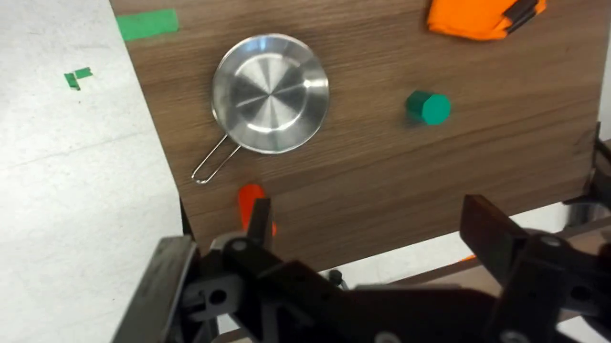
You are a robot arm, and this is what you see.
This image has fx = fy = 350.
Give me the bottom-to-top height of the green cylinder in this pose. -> It's 4.5cm tall.
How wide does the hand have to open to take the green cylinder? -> 3.5cm, roughly.
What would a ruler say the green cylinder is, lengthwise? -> It comes to about 5.7cm.
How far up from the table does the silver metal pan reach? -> It stands 2.0cm high.
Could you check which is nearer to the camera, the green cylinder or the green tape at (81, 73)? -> The closer one is the green cylinder.
